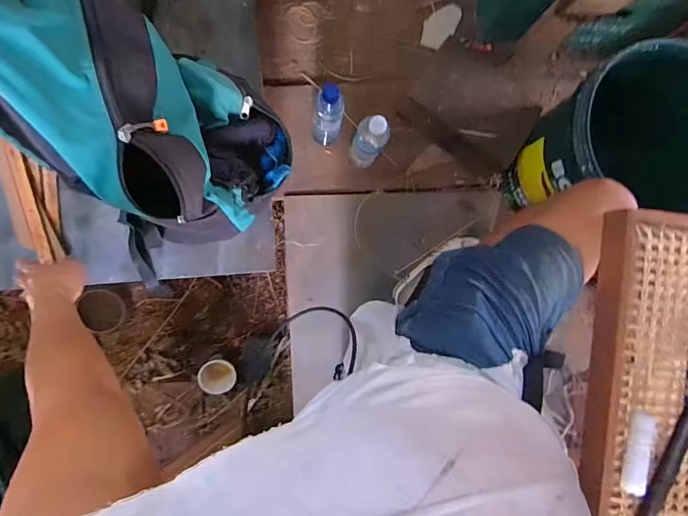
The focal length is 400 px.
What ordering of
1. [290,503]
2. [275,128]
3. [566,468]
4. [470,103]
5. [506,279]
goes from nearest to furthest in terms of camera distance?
1. [290,503]
2. [566,468]
3. [506,279]
4. [275,128]
5. [470,103]

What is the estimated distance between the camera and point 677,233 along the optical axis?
1.728ft

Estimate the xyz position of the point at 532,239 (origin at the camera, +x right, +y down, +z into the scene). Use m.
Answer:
(0.261, -0.025, 0.555)

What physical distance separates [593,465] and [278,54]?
991mm

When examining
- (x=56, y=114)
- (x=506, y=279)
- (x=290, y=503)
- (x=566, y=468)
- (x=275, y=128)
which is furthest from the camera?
(x=275, y=128)

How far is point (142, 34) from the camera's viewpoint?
0.483 metres

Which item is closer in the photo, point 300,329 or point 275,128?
point 275,128

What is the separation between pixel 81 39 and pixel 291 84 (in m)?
0.558

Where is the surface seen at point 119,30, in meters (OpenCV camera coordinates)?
(-0.257, -0.261, 0.470)

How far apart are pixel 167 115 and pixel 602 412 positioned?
0.671m

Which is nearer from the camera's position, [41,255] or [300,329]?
[41,255]

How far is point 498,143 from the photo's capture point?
909mm

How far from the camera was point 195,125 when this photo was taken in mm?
508

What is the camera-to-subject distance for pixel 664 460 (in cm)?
53.2

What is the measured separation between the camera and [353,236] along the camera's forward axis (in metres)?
0.919

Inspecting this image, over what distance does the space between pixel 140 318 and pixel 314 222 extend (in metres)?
0.595

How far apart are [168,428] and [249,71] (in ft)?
3.120

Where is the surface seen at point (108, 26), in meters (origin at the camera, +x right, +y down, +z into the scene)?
(-0.268, -0.264, 0.468)

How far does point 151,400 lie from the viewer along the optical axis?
1144 millimetres

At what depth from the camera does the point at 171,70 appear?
1.644 ft

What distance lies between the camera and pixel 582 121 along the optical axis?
67.1cm

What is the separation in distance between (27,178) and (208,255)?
0.313 m

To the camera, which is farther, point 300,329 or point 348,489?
point 300,329
